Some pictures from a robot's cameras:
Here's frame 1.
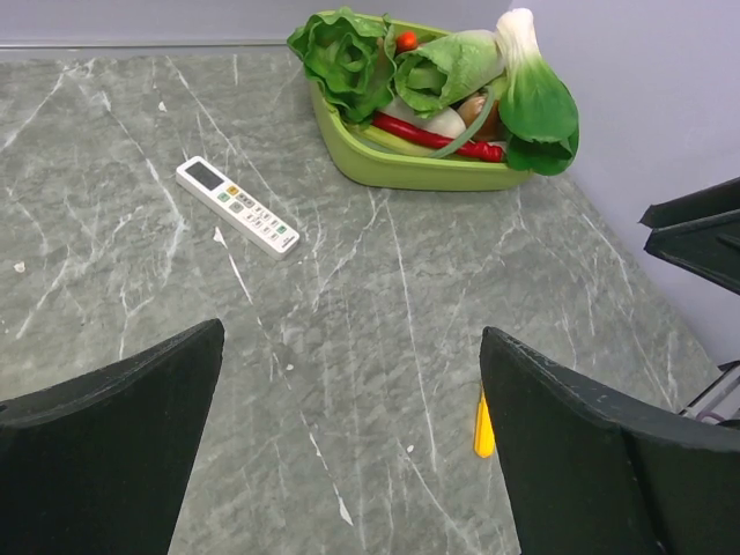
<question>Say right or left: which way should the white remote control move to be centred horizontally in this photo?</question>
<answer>right</answer>
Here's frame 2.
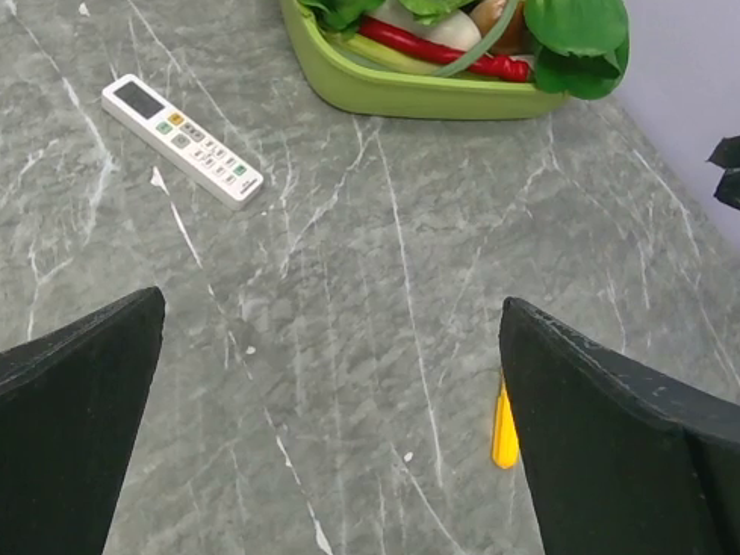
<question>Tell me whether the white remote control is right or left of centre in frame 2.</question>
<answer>left</answer>
